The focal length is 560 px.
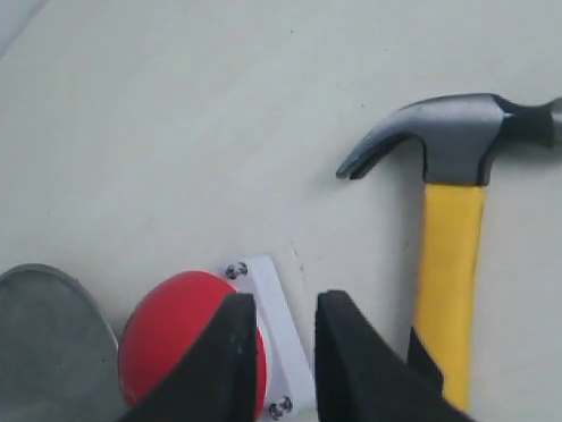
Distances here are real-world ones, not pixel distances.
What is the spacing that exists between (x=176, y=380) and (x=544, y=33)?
228 millimetres

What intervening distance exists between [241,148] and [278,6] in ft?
0.277

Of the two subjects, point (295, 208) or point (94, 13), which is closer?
point (295, 208)

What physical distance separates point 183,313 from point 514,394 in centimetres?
15.6

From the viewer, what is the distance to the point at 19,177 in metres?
0.456

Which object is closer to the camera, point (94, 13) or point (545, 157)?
point (545, 157)

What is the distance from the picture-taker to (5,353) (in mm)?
457

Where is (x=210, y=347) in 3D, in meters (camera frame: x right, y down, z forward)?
(-0.011, 0.022, 0.093)

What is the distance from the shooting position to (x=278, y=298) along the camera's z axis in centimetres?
30.5

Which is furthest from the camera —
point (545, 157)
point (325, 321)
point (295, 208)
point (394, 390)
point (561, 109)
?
point (295, 208)

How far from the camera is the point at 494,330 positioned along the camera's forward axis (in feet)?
0.842

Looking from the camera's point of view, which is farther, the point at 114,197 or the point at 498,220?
the point at 114,197

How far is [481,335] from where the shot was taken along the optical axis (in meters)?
0.260

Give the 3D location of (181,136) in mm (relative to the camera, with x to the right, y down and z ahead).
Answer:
(-64, -48, 358)

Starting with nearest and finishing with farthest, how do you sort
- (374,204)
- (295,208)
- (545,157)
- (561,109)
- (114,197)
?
(561,109), (545,157), (374,204), (295,208), (114,197)

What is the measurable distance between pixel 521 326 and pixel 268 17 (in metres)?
0.209

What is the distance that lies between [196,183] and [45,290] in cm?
16.1

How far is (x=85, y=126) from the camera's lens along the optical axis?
1.344 ft

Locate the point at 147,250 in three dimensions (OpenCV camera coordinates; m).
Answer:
(-0.090, 0.026, 0.378)

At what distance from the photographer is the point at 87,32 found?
404 millimetres

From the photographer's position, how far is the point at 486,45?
0.254m

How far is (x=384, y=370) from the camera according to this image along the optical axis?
0.282 ft

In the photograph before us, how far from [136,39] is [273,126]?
0.130m
